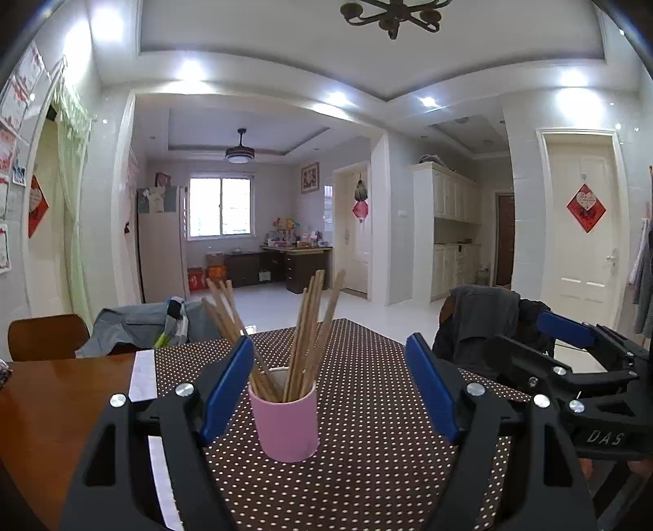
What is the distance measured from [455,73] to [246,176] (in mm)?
4189

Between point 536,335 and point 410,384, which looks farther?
point 536,335

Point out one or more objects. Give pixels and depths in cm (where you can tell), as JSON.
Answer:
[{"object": "chair", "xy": [44, 334]}, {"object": "wooden table", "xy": [61, 408]}, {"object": "white sheet", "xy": [143, 375], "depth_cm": 39.1}, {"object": "pink cup", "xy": [284, 420], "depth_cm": 23.8}, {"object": "dotted brown mat", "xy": [367, 408], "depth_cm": 37.3}]

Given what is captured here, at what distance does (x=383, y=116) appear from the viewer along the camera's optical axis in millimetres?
2694

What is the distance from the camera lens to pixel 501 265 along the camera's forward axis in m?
3.742

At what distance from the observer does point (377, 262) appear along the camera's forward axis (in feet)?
10.976

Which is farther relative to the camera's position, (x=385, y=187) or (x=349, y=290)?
(x=349, y=290)

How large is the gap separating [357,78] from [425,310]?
287.6 centimetres

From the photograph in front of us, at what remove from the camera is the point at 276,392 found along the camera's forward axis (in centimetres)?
28.0

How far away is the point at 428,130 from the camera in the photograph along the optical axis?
2.953 m

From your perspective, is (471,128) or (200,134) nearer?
(471,128)

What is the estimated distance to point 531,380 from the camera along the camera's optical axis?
0.072 metres

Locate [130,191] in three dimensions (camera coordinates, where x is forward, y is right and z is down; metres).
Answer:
(2.198, -2.384, -0.979)

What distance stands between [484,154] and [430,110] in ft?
7.073

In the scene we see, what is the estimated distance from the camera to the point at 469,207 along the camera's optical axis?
3805mm

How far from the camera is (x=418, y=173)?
3.237m

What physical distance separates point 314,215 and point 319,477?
4.538m

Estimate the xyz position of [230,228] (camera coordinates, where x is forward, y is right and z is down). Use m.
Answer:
(4.656, -1.949, -0.886)
